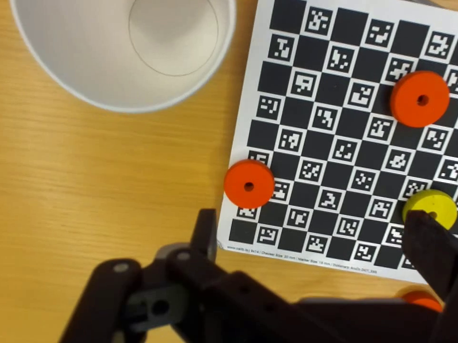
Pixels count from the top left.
For a two-finger grasp, how wide is the round orange block at pixel column 421, row 92?
A) 8.2 cm B) 3.7 cm C) 1.7 cm D) 0.8 cm
B
Find the real distance, not the image one, between the round orange block at pixel column 421, row 92 and the checkered board at pixel column 336, row 48.
A) 6.2 cm B) 3.4 cm
A
If I'm looking through this camera, how far away is the checkered board at pixel column 336, row 48?
A) 22.9 cm B) 59.2 cm C) 36.8 cm
A
how far away is the round yellow block at pixel column 429, row 200 from the camera in this shot
A) 66.9 cm B) 25.3 cm C) 41.2 cm D) 108.6 cm
B
